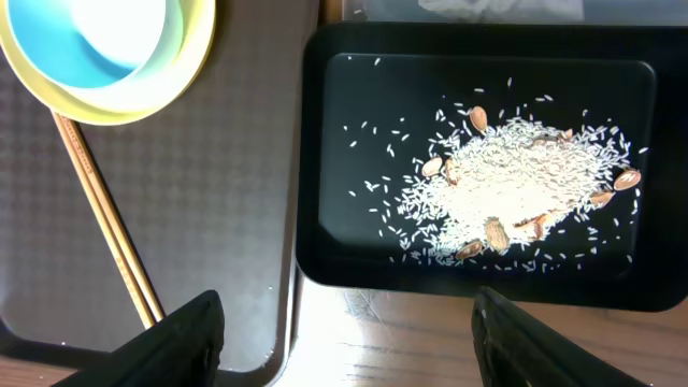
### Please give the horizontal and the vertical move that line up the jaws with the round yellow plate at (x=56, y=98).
It needs 23.6 centimeters to the left and 2.3 centimeters up.

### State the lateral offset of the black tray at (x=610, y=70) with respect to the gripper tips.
20.0 centimeters to the right, more or less.

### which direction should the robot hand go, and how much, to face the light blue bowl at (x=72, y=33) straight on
Just 22.0 centimeters to the left and 7.1 centimeters up.

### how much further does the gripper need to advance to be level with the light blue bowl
Around 23.6 centimeters forward.

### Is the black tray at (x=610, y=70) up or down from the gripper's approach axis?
In the tool frame, the vertical direction toward the black tray at (x=610, y=70) is up.

